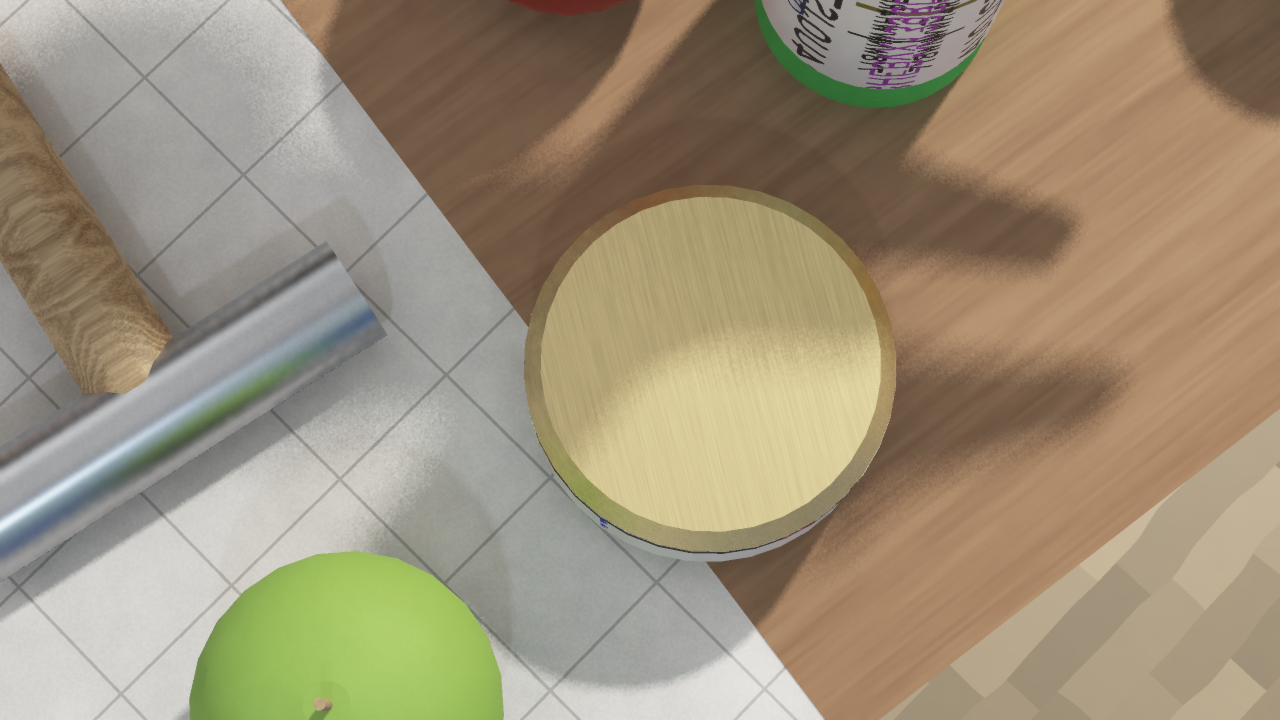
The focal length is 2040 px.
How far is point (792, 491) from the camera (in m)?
0.455
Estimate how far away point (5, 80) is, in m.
0.491
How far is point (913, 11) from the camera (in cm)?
44.1
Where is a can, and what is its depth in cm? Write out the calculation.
Location: (709, 372)
Edge pixels: (652, 194), (770, 549)
Apparent size = sqrt((770 - 652)^2 + (549 - 194)^2) = 374 px
Real size ≈ 8.5 cm
Depth = focal length * real size / apparent size = 2040 * 8.5 / 374 = 46.4 cm
